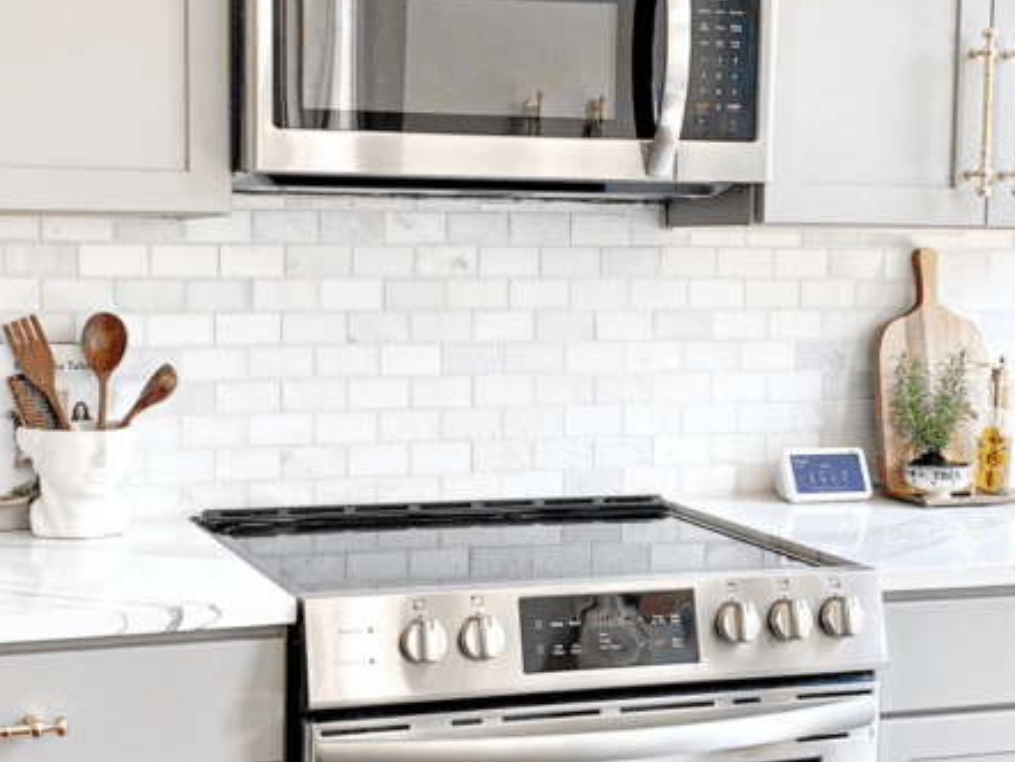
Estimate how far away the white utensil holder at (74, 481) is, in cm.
237.1
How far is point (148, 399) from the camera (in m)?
2.455
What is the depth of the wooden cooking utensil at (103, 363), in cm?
244.9
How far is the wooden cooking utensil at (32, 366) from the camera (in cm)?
244.5
